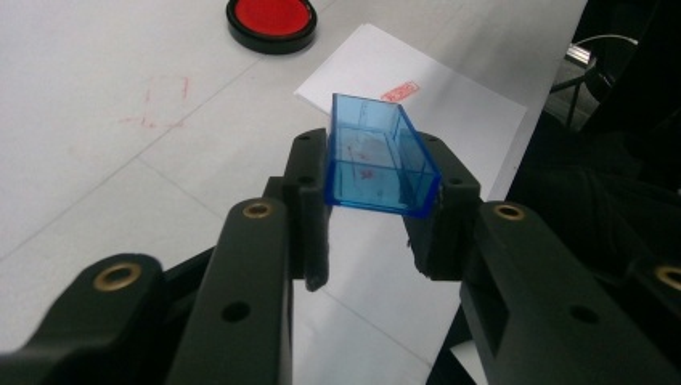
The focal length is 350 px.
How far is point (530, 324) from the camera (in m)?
0.05
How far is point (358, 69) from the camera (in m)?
0.27
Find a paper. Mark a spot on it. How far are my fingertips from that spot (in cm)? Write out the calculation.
Where the fingertips would meet: at (356, 177), depth ~ 10.8 cm
Paper: at (375, 68), depth ~ 27.2 cm
Ahead = object depth - fingertip depth = 27.2 - 10.8 = 16.4 cm
Right of the fingertips ~ 2.2 cm
Down from the fingertips ~ -9.3 cm
Straight-line distance = sqrt(ahead**2 + right**2 + down**2) = sqrt(16.4**2 + 2.2**2 + (-9.3)**2) = 19.0 cm
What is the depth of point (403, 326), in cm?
18.1
